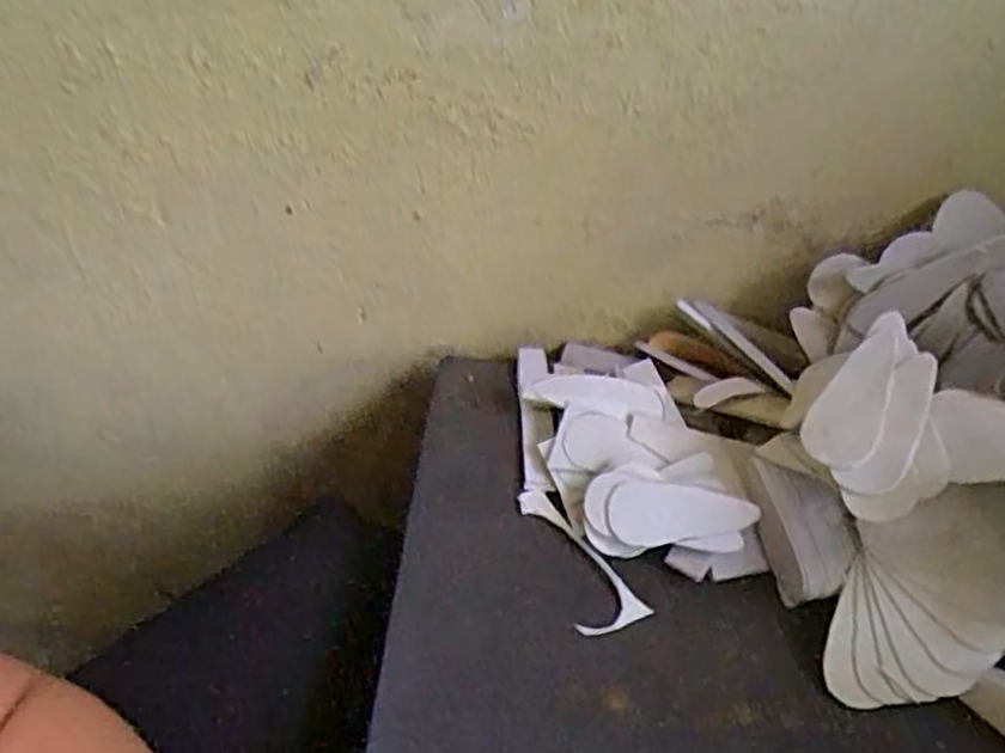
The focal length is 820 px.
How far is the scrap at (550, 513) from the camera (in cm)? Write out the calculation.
Endpoints: (517, 498), (634, 624)
Actual size ≈ 8.6 cm
Apparent size = √((634 − 517)² + (624 − 498)²) = 172 px
Depth = focal length × actual size / apparent size = 820 × 8.6 / 172 = 41.0 cm
